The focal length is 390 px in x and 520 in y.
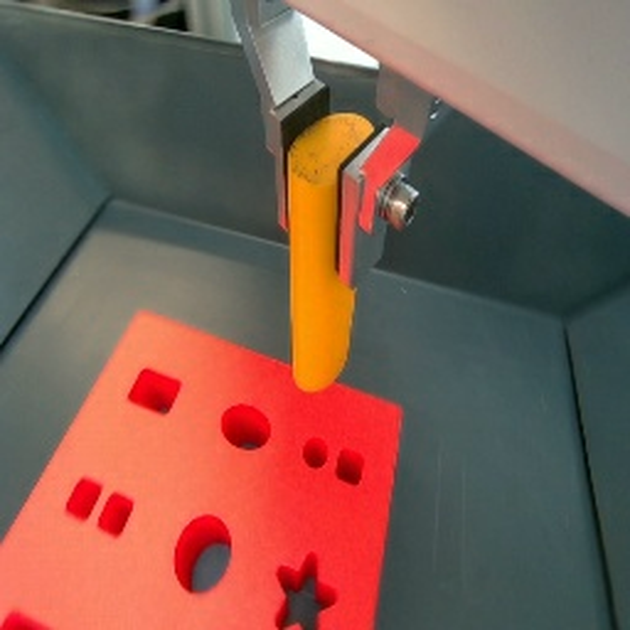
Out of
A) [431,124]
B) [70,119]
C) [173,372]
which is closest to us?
[431,124]

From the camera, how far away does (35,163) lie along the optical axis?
0.414 meters

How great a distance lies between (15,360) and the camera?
360mm

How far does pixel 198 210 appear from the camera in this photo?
45.4 cm

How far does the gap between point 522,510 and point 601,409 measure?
10.0cm

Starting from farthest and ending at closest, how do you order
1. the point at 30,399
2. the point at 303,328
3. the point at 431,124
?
1. the point at 30,399
2. the point at 303,328
3. the point at 431,124

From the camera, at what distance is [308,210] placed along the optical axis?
0.422 ft

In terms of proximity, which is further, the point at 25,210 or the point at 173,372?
the point at 25,210

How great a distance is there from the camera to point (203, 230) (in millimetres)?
454

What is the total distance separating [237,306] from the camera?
0.400 m

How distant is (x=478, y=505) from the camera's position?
1.012 feet

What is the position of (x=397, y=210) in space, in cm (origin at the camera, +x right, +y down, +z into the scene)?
(2.7, -2.3, 11.4)

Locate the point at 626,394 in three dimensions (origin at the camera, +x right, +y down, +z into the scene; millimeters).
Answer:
(264, 50, 316)

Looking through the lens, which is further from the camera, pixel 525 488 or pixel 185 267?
pixel 185 267

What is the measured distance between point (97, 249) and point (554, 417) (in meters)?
0.489

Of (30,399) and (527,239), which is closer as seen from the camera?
(30,399)

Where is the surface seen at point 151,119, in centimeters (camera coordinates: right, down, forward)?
(-17.0, -16.0, 41.5)

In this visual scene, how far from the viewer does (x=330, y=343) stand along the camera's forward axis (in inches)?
6.87

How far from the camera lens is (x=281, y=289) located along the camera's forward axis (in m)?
0.413

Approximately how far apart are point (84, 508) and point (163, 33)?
0.328m

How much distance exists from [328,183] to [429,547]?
0.252 meters

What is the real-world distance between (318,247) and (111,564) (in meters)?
0.207

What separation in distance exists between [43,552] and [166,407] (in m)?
0.114
